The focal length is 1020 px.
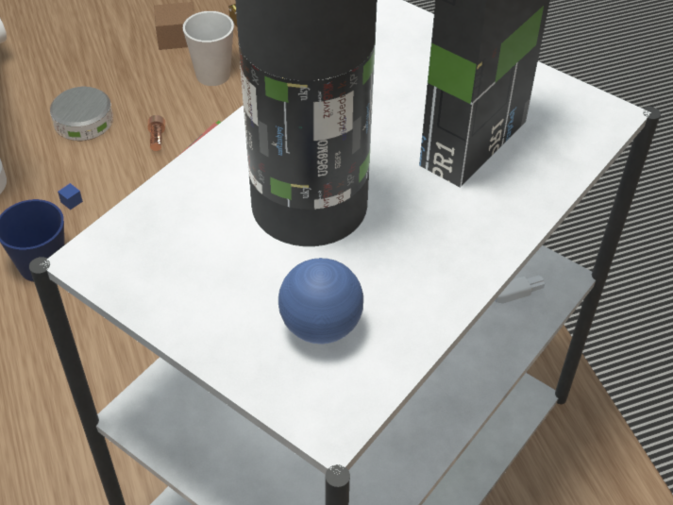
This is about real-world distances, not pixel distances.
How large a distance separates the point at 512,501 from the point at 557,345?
21.7cm

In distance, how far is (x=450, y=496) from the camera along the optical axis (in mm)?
1076

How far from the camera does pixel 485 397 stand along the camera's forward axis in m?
0.907

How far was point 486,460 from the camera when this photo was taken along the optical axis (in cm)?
110.4

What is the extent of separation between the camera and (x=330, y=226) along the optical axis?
72.9 centimetres

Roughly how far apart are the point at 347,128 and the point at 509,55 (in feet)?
0.476

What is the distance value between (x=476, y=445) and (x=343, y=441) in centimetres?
51.0

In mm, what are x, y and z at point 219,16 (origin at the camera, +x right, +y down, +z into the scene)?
(-172, -346, 1492)

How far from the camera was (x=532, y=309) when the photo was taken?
0.973 metres

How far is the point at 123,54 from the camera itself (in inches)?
61.71

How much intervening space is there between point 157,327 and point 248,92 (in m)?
0.171

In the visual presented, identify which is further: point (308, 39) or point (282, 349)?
point (282, 349)

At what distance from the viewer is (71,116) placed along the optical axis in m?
1.421

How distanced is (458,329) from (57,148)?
897 mm

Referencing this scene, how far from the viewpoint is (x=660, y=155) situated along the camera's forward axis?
91.93 inches

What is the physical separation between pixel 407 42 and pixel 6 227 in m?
0.606

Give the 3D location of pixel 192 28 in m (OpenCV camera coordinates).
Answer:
(-0.212, -0.328, 1.492)

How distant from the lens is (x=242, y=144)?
811mm

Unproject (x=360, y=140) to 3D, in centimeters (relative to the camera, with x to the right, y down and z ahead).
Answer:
(1.6, -7.6, 68.6)
